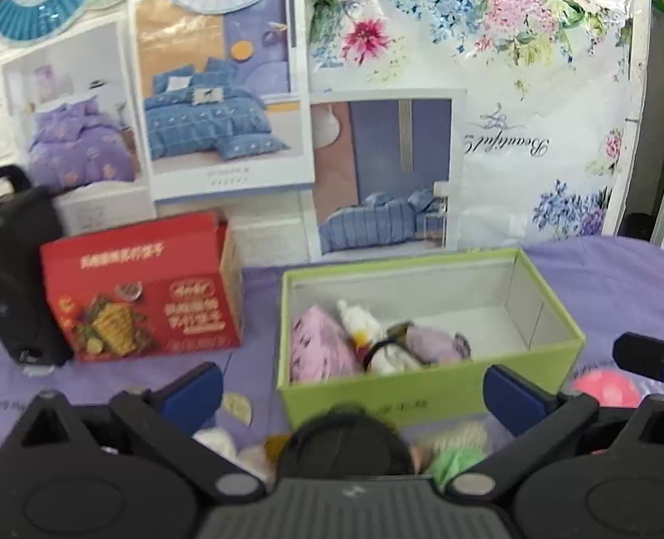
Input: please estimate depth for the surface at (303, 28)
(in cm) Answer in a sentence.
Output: I'd estimate 39.0 cm.
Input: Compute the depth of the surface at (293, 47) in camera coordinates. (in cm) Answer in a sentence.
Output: The depth is 39.9 cm.
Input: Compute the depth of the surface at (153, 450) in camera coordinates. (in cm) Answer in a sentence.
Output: It's roughly 6.9 cm from the lens.
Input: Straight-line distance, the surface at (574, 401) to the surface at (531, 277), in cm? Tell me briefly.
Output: Roughly 36.6 cm.
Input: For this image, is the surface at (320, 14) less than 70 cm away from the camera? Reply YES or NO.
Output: YES
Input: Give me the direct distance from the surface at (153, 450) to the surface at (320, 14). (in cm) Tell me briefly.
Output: roughly 45.2 cm
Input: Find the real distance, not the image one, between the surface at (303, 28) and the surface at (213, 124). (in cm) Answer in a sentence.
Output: It comes to 15.0 cm.
